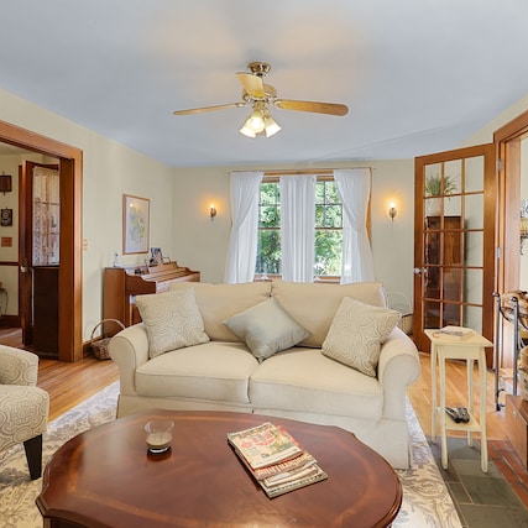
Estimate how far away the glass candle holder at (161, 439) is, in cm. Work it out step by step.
Endpoints: (159, 418), (159, 455)
Physical size ≈ 13.6 cm
Size in the image = 455 - 418 = 37 px
Focal length ≈ 410 px
Distance = focal length * physical size / size in the image = 410 * 13.6 / 37 = 150.7 cm
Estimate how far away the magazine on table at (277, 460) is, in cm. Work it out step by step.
Endpoints: (227, 434), (327, 477)
Physical size ≈ 37.3 cm
Size in the image = sqrt((327 - 227)^2 + (477 - 434)^2) = 109 px
Distance = focal length * physical size / size in the image = 410 * 37.3 / 109 = 140.3 cm
